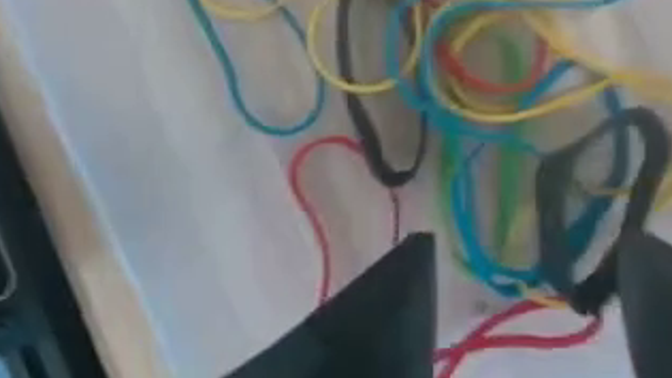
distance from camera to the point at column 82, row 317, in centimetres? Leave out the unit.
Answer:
24.1
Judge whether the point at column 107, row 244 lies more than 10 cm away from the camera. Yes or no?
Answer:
yes
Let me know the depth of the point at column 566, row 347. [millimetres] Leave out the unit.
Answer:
208
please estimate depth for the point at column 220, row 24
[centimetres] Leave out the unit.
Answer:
21.1
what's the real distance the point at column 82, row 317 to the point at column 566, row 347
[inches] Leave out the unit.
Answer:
6.1
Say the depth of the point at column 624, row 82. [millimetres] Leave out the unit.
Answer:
190
